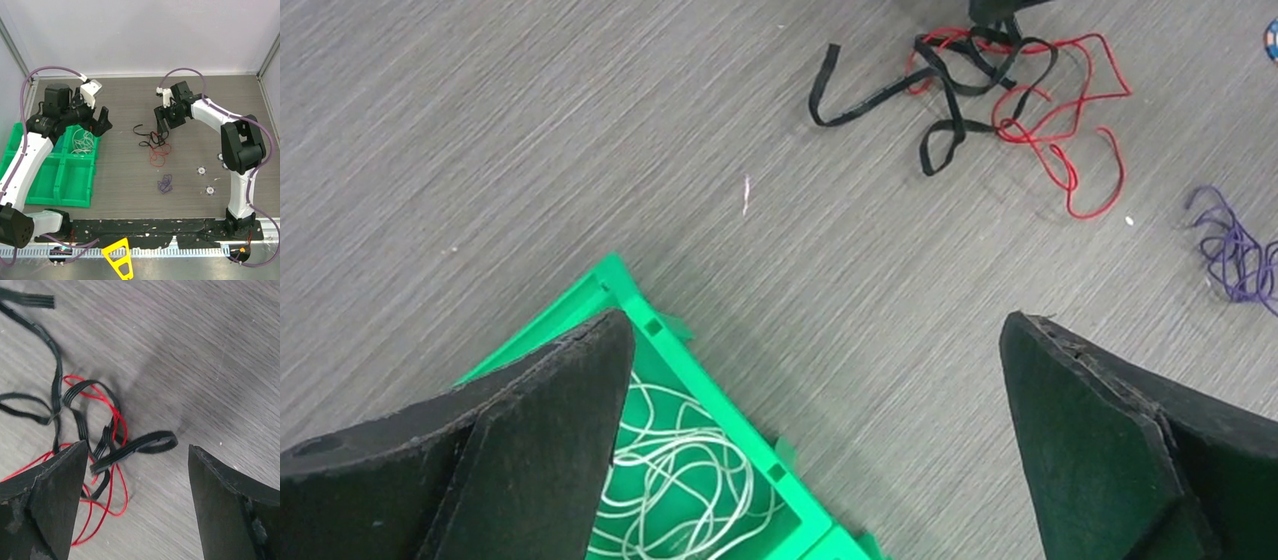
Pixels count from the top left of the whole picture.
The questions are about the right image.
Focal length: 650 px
Right now, the green tray seen at (699, 371) is 17.1 centimeters from the gripper tips.
